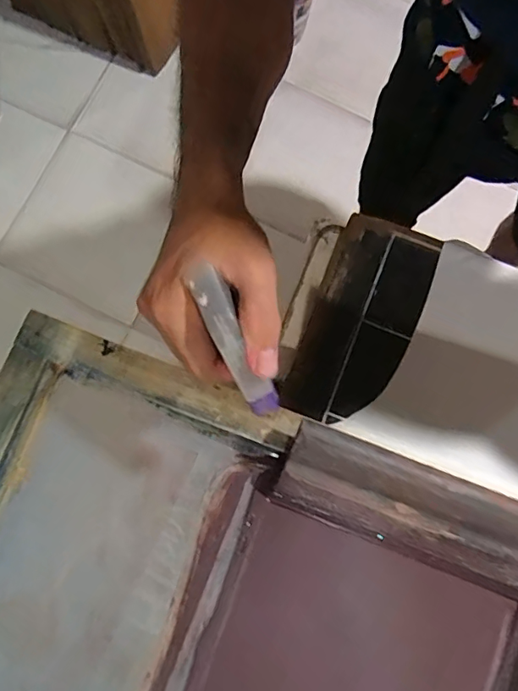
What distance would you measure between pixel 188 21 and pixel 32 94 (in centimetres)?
117.8

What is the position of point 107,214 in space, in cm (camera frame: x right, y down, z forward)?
(-42.7, -37.0, 138.3)

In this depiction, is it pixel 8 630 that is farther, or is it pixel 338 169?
pixel 338 169

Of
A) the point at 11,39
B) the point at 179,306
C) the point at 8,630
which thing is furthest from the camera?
the point at 11,39

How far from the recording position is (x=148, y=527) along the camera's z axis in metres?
0.459

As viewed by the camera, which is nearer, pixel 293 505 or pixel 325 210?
pixel 293 505

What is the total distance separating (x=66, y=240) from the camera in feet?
4.362

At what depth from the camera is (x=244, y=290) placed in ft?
0.888

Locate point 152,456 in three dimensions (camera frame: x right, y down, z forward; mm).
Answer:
(-103, 108, 472)

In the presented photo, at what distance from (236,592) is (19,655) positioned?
0.650ft

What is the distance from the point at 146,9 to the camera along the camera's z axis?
1140 mm

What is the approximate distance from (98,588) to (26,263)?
1.025 meters

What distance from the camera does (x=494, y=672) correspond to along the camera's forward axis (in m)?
0.439

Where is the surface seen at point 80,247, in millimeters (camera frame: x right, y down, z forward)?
(-492, -270, 1351)

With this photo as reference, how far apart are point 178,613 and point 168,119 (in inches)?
52.45

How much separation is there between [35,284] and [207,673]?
3.569 feet

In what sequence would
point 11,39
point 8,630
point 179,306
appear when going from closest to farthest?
point 179,306
point 8,630
point 11,39

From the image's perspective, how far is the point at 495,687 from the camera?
1.434 ft

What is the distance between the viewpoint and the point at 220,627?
442 millimetres

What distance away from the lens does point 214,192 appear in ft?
0.991

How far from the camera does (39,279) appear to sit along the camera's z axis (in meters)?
1.275

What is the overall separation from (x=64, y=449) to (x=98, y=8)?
1285 mm

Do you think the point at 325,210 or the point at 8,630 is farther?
the point at 325,210
